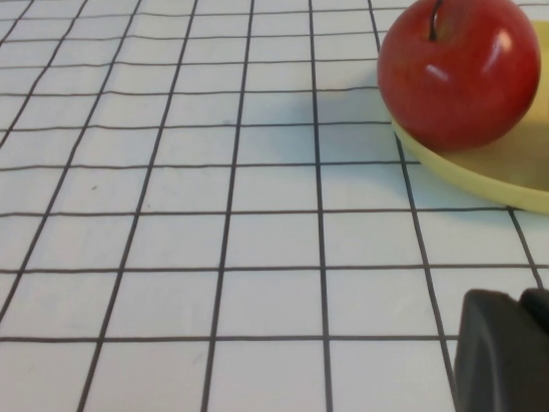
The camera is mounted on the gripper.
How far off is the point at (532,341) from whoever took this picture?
8.8cm
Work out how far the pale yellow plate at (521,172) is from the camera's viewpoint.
32.3cm
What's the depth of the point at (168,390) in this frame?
24.5cm
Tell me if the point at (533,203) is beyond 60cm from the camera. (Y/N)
N
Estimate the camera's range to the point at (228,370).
25.0cm
